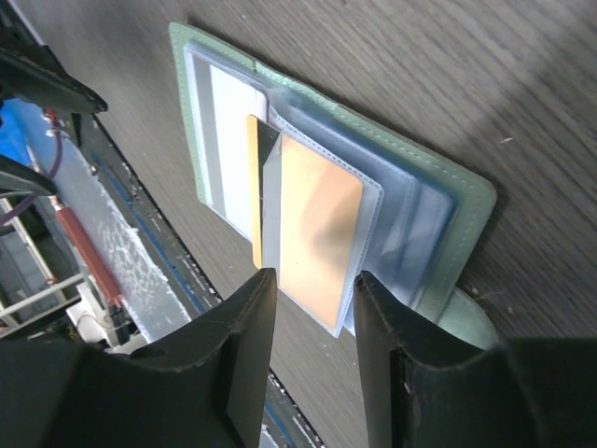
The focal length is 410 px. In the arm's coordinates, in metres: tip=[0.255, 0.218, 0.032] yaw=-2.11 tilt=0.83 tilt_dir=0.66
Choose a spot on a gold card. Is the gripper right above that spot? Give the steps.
Gold card: pixel (317, 224)
Spot straight below the gripper: (333, 264)
Error right in the picture ≈ -0.008 m
Error up in the picture ≈ 0.015 m
Picture right, in the arm's axes = (cos(yaw), sin(yaw)) = (cos(-2.11), sin(-2.11)) = (-0.513, -0.858)
Picture up, in the arm's axes = (-sin(yaw), cos(yaw)) = (0.858, -0.513)
Move = error right × picture right + error up × picture up = -0.008 × (-0.513, -0.858) + 0.015 × (0.858, -0.513) = (0.017, -0.001) m
Goal = tip + move = (0.255, 0.218) + (0.017, -0.001) = (0.272, 0.217) m
Length of the move = √(0.017² + (-0.001)²) = 0.017 m
Lined up (within 0.02 m)? 0.017 < 0.02, so yes
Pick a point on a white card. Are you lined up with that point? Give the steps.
White card: pixel (233, 149)
Spot straight below the gripper: (333, 264)
Error right in the picture ≈ -0.066 m
Error up in the picture ≈ 0.026 m
Picture right, in the arm's axes = (cos(yaw), sin(yaw)) = (cos(-2.11), sin(-2.11)) = (-0.513, -0.858)
Picture up, in the arm's axes = (-sin(yaw), cos(yaw)) = (0.858, -0.513)
Move = error right × picture right + error up × picture up = -0.066 × (-0.513, -0.858) + 0.026 × (0.858, -0.513) = (0.056, 0.043) m
Goal = tip + move = (0.255, 0.218) + (0.056, 0.043) = (0.311, 0.261) m
Length of the move = √(0.056² + 0.043²) = 0.071 m
Lined up (within 0.02 m)? 0.071 ≥ 0.02, so no
